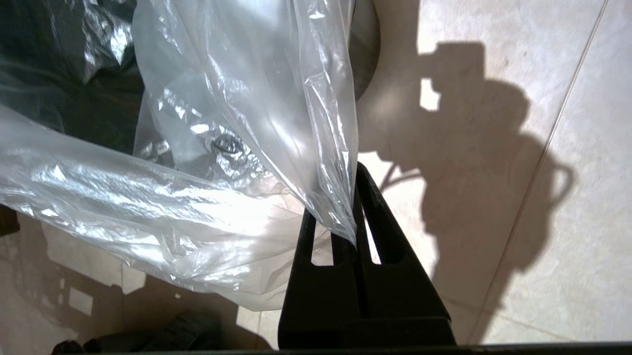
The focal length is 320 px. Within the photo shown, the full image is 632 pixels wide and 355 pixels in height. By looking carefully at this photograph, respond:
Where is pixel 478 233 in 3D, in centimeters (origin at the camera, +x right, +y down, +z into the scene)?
(19.4, 6.6, 38.4)

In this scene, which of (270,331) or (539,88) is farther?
(270,331)

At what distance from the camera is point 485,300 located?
0.401 metres

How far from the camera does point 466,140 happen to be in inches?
14.25

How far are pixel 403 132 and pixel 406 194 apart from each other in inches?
3.03

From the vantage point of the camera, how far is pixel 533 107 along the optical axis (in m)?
0.330

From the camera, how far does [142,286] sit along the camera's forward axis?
2.020 ft

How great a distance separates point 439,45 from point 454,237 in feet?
0.743

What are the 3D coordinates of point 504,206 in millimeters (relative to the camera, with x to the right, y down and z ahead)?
(216, 31, 365)

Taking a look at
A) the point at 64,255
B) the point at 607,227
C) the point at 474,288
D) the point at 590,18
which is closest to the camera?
the point at 590,18

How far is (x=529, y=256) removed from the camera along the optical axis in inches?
14.58

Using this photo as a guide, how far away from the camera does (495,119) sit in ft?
1.134

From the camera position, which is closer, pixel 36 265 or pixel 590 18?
pixel 590 18

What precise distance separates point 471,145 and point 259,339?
45.5 cm

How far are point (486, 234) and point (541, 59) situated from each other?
199 millimetres

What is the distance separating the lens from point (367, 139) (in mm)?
402

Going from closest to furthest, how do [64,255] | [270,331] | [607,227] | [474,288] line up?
[607,227] → [474,288] → [270,331] → [64,255]

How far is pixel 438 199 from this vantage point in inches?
15.37

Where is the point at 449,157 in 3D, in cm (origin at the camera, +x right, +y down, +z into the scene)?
(15.4, -2.6, 37.3)

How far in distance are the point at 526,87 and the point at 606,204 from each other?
147 mm

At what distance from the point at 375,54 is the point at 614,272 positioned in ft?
1.169

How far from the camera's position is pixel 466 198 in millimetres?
378

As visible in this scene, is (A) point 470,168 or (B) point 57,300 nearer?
(A) point 470,168
